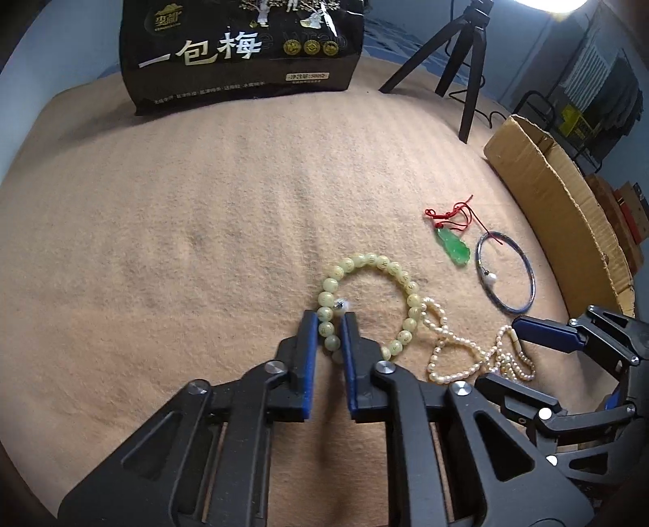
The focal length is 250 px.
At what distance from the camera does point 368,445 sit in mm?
93

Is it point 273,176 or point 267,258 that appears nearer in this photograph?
point 267,258

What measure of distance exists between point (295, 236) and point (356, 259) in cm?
3.6

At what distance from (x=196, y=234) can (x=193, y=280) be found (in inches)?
1.11

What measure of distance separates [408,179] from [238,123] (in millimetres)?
146

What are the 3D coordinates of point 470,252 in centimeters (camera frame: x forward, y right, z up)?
(15.9, 10.6, 0.2)

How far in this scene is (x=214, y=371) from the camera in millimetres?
99

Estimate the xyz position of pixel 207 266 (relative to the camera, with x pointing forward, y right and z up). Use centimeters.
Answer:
(12.2, -6.2, -0.5)

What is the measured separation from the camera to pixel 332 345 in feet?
0.371

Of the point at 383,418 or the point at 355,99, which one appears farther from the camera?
the point at 355,99

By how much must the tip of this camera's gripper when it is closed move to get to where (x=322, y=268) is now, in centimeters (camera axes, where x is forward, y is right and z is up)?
(0.3, -0.1, 2.8)

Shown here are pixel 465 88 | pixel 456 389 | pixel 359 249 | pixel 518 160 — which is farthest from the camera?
pixel 465 88

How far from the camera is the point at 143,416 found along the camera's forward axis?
78 millimetres

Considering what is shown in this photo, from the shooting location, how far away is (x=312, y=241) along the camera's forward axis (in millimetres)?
140

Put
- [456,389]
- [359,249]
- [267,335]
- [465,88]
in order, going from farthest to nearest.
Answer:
1. [465,88]
2. [359,249]
3. [267,335]
4. [456,389]

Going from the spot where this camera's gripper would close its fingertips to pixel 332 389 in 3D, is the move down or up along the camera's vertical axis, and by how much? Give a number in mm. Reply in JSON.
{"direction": "down", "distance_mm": 28}

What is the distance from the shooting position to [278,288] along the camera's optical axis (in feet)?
0.406

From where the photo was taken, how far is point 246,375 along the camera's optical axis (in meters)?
0.074

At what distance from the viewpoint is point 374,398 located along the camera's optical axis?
68mm

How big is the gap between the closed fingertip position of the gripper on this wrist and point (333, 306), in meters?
0.013

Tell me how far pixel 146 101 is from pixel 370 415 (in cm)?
28.1

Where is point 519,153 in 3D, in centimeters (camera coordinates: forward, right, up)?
(17.8, 19.6, 10.3)

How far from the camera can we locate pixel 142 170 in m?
0.142

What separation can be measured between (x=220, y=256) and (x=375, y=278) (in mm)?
86

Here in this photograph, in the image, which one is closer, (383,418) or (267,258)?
(383,418)

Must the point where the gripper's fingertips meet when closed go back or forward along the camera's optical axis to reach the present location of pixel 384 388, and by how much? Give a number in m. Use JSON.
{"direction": "back", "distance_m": 0.060}

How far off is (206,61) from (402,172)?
0.196 m
